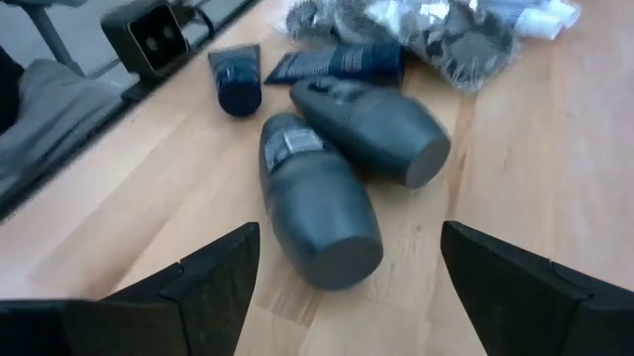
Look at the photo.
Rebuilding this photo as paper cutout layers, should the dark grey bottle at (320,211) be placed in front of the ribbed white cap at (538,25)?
yes
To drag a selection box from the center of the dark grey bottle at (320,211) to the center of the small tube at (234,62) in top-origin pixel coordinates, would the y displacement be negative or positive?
negative
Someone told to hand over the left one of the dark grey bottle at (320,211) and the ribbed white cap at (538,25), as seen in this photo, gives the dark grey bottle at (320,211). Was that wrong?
no
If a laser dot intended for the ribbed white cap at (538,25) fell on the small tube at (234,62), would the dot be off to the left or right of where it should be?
left
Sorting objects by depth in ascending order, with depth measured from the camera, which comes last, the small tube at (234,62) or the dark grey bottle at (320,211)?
the small tube
